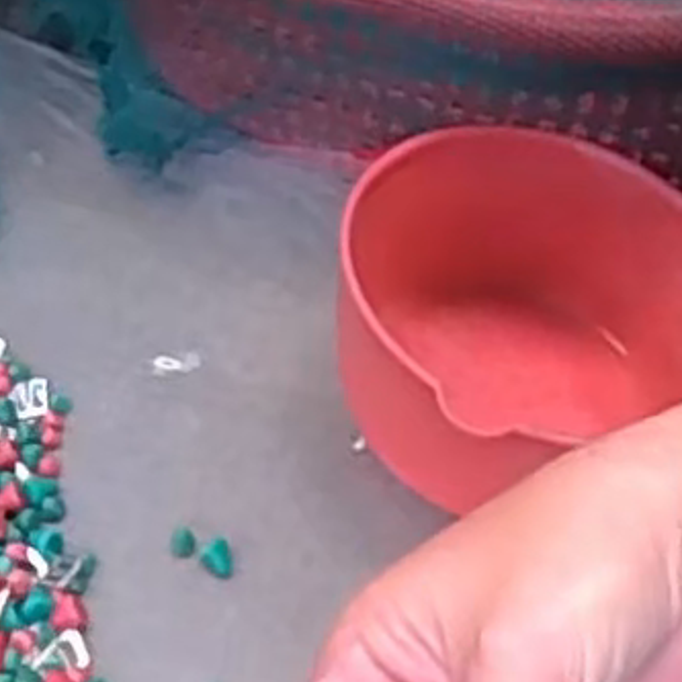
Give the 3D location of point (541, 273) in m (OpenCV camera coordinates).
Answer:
(0.103, -0.035, 0.672)

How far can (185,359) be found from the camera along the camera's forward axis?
672 millimetres

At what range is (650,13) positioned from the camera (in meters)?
0.56

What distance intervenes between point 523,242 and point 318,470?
15.4cm

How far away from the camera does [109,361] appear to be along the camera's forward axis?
2.213 ft

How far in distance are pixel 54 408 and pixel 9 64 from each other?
0.790 feet

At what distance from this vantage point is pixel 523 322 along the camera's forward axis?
2.237ft

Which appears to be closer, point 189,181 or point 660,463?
point 660,463

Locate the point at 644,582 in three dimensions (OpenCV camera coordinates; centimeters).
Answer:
(6.1, 4.8, 27.6)

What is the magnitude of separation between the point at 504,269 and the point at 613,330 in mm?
63

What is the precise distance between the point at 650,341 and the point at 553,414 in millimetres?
60

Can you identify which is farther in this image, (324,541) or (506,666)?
(324,541)

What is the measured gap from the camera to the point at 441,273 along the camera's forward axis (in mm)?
669

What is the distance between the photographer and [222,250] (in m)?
0.71

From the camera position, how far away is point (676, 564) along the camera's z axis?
0.929 ft

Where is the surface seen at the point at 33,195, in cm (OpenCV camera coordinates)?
(-17.4, -8.2, 73.2)

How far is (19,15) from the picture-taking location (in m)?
0.82

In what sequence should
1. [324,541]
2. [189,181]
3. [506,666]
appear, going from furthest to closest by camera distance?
[189,181] → [324,541] → [506,666]

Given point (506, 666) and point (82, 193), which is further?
point (82, 193)

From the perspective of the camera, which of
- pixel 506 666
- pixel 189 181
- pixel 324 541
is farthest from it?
pixel 189 181

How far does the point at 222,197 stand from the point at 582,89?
0.710 feet

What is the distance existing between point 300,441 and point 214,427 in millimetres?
44

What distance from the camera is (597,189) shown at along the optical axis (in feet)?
2.12
